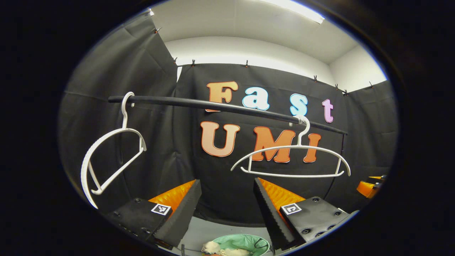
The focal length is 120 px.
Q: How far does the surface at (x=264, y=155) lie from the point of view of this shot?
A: Close to 0.825 metres.
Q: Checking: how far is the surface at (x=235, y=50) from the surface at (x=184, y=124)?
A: The distance is about 1.044 metres.
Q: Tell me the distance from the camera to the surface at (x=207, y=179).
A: 0.909 metres or so.
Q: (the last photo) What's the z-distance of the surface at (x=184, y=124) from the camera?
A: Roughly 0.961 metres from the viewpoint.
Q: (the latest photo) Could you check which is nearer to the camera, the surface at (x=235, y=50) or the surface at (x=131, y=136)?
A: The surface at (x=131, y=136), by the look of it.
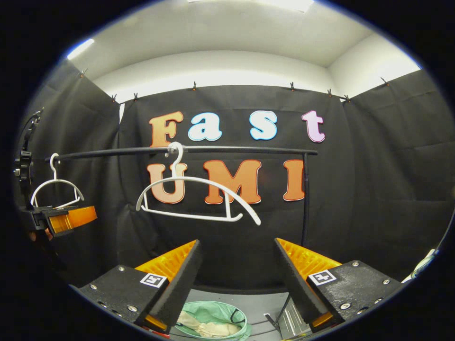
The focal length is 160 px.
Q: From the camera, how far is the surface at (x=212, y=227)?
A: 0.941 metres.
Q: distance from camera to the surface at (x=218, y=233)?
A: It's about 0.934 metres away.
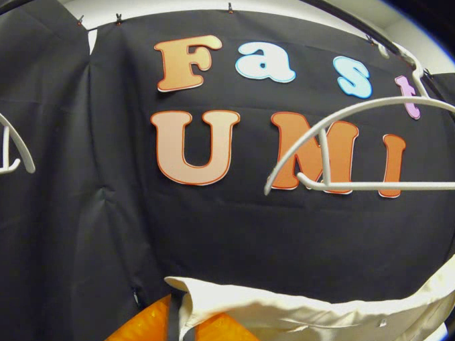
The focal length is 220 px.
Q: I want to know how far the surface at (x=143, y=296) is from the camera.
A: Estimated at 0.848 metres.
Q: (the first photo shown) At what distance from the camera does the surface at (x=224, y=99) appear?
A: 0.901 metres.
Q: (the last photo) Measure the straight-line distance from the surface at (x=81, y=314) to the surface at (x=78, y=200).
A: ~0.504 metres
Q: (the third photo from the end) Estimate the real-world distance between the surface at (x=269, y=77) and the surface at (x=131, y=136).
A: About 1.176 metres.
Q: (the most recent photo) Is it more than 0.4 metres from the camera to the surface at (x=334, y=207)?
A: yes
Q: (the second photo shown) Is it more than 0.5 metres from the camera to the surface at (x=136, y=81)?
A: yes
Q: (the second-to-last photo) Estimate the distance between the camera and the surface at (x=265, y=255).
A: Estimated at 0.898 metres.
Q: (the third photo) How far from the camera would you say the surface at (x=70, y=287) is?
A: Estimated at 0.476 metres.
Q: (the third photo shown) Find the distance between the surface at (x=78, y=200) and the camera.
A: 0.622 metres.
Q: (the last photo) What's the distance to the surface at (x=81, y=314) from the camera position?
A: Somewhere near 0.466 metres.
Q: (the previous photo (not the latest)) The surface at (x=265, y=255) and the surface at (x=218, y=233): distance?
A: They're about 0.393 metres apart.
